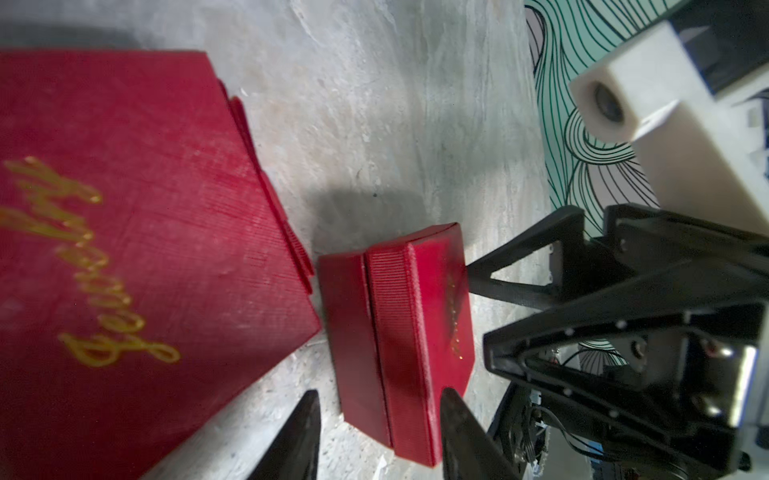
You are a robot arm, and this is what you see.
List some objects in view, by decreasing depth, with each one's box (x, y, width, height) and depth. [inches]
1. red jewelry box: [318, 223, 157, 243], 4.3 in
2. red jewelry box: [0, 51, 320, 428], 2.5 in

